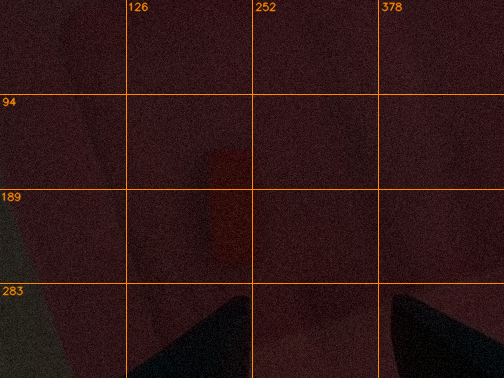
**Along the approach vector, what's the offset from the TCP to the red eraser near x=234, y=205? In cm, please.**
roughly 8.6cm

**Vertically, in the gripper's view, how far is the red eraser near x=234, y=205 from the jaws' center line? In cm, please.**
0.4cm up

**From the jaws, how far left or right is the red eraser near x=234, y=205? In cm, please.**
3.4cm to the left

